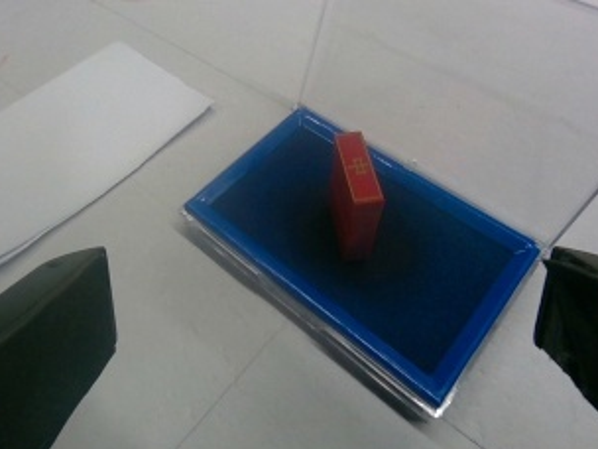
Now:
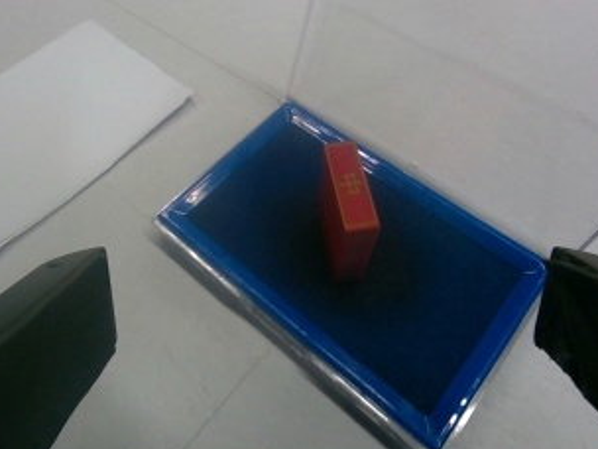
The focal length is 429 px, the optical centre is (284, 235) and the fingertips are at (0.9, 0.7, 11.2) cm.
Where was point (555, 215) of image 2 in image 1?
[542, 206]
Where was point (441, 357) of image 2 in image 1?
[441, 325]
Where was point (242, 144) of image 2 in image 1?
[259, 145]
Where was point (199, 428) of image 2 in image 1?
[222, 392]
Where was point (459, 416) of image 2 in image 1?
[457, 376]
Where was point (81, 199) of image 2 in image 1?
[113, 195]
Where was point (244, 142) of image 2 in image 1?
[261, 143]
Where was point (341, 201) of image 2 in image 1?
[350, 180]
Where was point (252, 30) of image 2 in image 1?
[266, 48]
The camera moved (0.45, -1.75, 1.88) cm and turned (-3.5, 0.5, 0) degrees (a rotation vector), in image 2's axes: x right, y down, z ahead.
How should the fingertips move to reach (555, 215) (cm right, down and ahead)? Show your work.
In image 1: (542, 206)
Lens distortion: small
Without the rotation = (542, 206) rotated by (3.5, -0.5, 0) degrees = (538, 180)
Shift in y = 180 − 215 = -35 px
Pixels from centre = 180 − 235 = -55 px
Depth = (focal length × move down − pixels from centre × move ahead) / shift = (429 × (-1.75) − (-55) × 1.88) / (-35) = (-750.75 − (-103.4)) / (-35) = -647.35 / (-35) = 18.5 cm
Right of the camera = (x − centre x) × depth / focal length = (555 − 284) × 18.5 / 429 = 11.7 cm
Down from the camera = (y − centre y) × depth / focal length = (215 − 235) × 18.5 / 429 = -0.9 cm
From the fingertips = (right, down, depth) − fingertips = (11.7, -0.9, 18.5) − (0.9, 0.7, 11.2) = (10.8, -1.6, 7.3) cm
Between the fingers? no
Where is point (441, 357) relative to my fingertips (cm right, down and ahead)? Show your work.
In image 1: (441, 325)
Lens distortion: small
Without the rotation = (441, 325) rotated by (3.5, -0.5, 0) degrees = (435, 298)
Shift in y = 298 − 357 = -59 px
Pixels from centre = 298 − 235 = 63 px
Depth = (focal length × move down − pixels from centre × move ahead) / shift = (429 × (-1.75) − 63 × 1.88) / (-59) = (-750.75 − 118.44) / (-59) = -869.19 / (-59) = 14.7 cm
Right of the camera = (x − centre x) × depth / focal length = (441 − 284) × 14.7 / 429 = 5.4 cm
Down from the camera = (y − centre y) × depth / focal length = (357 − 235) × 14.7 / 429 = 4.2 cm
From the fingertips = (right, down, depth) − fingertips = (5.4, 4.2, 14.7) − (0.9, 0.7, 11.2) = (4.5, 3.5, 3.5) cm
Between the fingers? no
